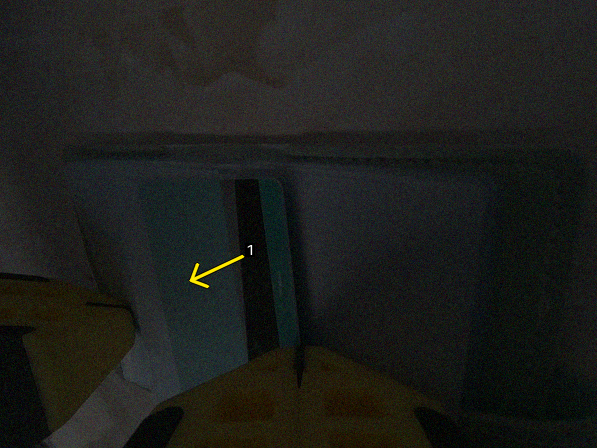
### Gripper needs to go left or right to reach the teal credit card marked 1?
left

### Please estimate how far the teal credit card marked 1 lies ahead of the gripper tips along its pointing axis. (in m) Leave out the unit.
0.03

